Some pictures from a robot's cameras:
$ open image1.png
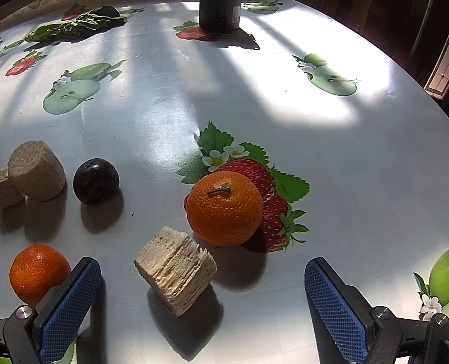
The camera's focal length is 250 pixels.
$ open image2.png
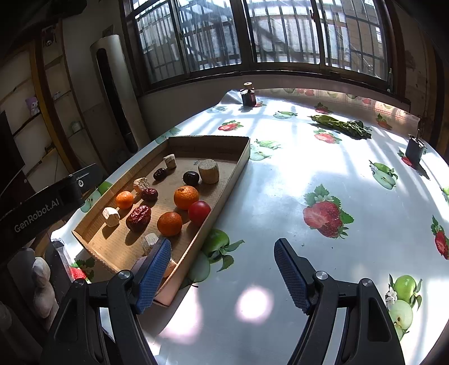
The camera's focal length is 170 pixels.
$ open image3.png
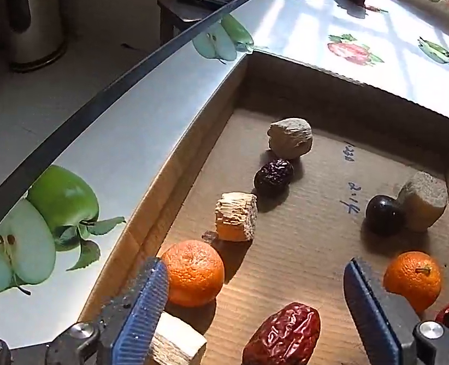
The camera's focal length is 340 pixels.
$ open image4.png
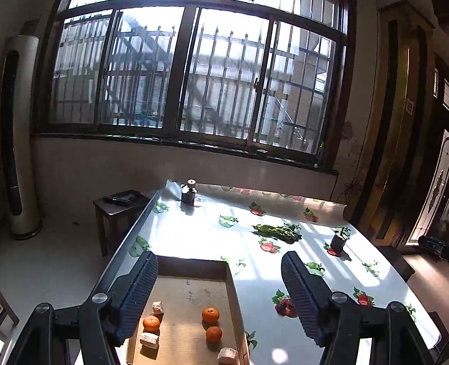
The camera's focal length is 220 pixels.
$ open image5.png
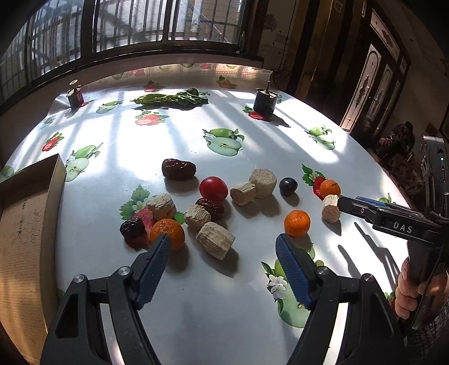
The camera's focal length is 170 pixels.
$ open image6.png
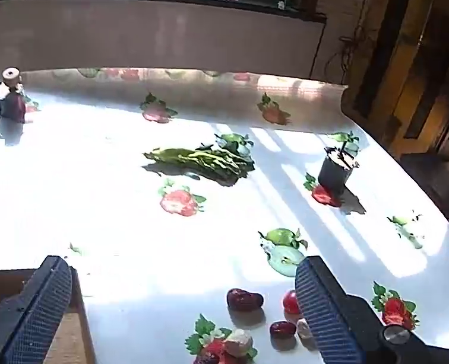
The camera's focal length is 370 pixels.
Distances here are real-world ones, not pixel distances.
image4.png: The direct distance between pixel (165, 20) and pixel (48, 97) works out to 1235mm.
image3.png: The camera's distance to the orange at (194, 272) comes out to 152mm.
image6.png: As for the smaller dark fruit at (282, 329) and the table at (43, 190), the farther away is the table.
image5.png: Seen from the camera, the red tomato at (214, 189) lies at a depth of 188mm.
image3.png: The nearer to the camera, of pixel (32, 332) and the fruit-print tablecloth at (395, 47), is pixel (32, 332).
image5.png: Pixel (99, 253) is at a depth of 136mm.
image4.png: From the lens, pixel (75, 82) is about 1395mm away.
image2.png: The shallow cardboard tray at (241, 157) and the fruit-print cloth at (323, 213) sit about 147mm from each other.
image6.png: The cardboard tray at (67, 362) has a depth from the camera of 319mm.
